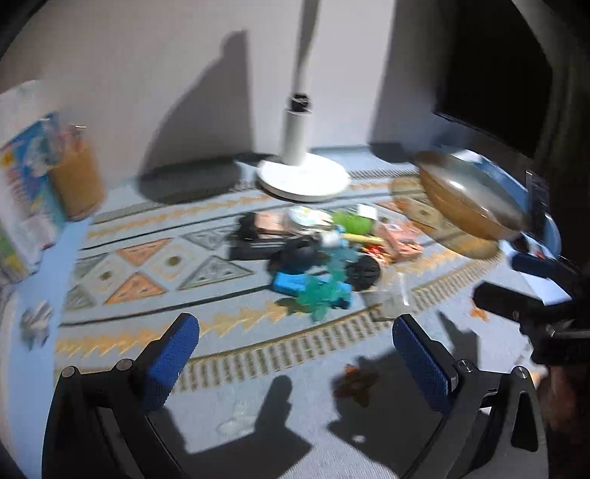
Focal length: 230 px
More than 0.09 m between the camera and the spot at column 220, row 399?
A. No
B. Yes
B.
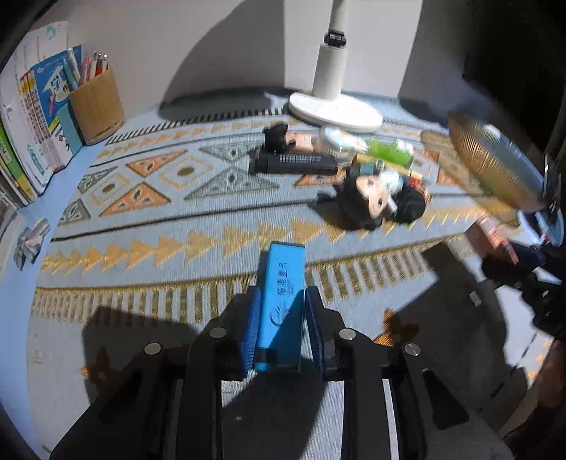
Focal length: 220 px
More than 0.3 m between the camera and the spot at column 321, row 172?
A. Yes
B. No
B.
